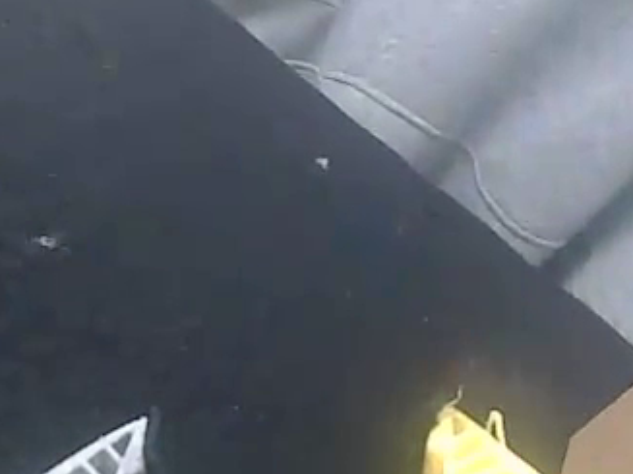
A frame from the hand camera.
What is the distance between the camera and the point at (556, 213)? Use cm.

64.1 cm

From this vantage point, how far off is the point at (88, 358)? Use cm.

25.5 cm

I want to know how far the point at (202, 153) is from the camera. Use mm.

361 mm

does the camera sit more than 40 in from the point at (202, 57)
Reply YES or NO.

NO

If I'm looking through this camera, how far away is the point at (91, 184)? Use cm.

31.1 cm

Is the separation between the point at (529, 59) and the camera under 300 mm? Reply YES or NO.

NO

